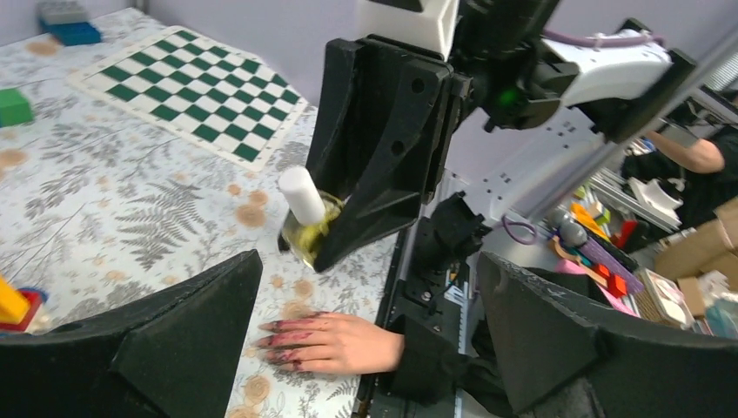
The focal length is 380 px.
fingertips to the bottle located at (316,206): 0.05 meters
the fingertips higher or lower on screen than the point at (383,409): higher
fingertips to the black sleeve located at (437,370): 0.37 meters
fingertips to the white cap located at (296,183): 0.05 meters
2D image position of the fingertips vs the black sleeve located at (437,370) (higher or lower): higher
